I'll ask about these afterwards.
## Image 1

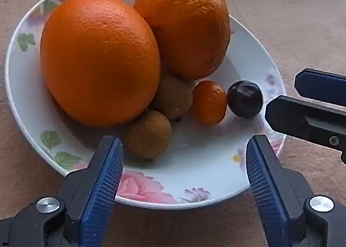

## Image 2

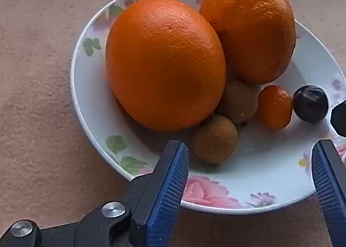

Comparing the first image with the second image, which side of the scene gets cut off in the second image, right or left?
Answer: Right.
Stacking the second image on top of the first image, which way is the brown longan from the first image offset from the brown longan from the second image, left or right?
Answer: Left.
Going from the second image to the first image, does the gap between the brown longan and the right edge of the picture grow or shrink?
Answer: Grow.
